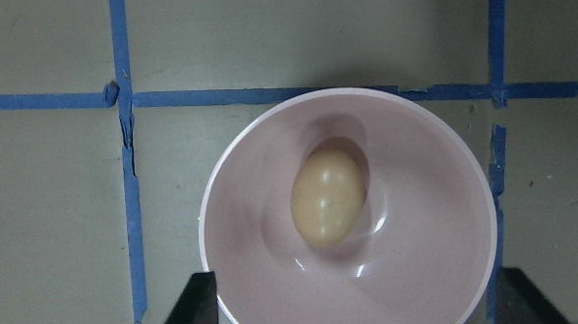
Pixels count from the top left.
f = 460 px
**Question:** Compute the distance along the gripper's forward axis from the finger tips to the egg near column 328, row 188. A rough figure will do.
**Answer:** 4 inches more.

